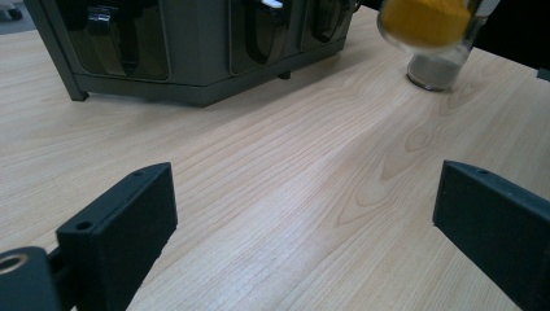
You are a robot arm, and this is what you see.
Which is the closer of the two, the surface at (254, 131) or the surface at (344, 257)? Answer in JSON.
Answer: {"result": "surface at (344, 257)"}
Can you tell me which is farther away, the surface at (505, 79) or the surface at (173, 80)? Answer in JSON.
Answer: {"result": "surface at (505, 79)"}
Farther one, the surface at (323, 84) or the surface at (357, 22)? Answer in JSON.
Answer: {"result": "surface at (357, 22)"}
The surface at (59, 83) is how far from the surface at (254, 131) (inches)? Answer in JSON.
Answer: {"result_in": 9.0}
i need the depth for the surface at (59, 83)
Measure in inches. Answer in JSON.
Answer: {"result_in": 12.2}
